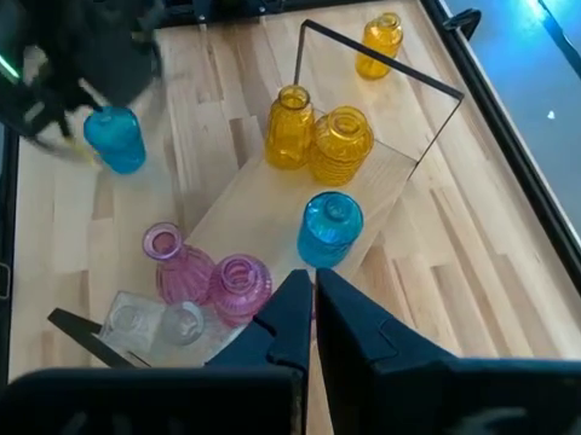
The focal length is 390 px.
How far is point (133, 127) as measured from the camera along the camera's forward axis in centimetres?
50.1

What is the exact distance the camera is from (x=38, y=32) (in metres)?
0.28

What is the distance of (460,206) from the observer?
1.898 ft

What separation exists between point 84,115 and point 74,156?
77 mm

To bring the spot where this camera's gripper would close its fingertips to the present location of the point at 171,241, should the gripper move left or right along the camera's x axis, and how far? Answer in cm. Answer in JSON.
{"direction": "left", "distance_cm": 10.8}

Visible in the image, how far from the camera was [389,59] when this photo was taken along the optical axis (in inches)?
17.49

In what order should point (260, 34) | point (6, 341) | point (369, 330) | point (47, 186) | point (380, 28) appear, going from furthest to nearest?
point (260, 34) → point (380, 28) → point (47, 186) → point (6, 341) → point (369, 330)

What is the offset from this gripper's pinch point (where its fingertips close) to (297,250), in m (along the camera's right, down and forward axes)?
(0.001, 0.023, 0.378)

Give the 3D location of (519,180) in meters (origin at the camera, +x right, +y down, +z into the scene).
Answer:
(0.344, -0.055, 0.601)

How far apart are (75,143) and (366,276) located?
47.0 centimetres

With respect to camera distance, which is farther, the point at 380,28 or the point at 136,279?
the point at 380,28

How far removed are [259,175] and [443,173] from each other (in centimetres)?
28.2

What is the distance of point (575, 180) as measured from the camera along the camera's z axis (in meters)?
1.65

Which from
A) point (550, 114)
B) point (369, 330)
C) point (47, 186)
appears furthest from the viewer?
point (550, 114)

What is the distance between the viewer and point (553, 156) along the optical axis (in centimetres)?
169.1

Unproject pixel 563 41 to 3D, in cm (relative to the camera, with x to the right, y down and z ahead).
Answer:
(135.2, -87.4, 198.3)

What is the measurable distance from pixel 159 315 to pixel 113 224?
21.7cm

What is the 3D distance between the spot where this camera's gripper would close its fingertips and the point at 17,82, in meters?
0.27

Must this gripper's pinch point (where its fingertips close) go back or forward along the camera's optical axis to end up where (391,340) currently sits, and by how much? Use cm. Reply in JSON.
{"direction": "back", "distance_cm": 4.4}

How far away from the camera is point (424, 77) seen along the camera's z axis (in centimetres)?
42.9

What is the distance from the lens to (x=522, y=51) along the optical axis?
76.62 inches

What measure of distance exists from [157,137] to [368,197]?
1.077 feet

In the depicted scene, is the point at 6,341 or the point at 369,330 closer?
the point at 369,330

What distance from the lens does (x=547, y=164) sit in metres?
1.67

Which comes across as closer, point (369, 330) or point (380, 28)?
point (369, 330)

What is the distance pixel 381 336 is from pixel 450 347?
487 millimetres

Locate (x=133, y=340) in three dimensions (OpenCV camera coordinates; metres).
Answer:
(-0.145, 0.113, 0.355)
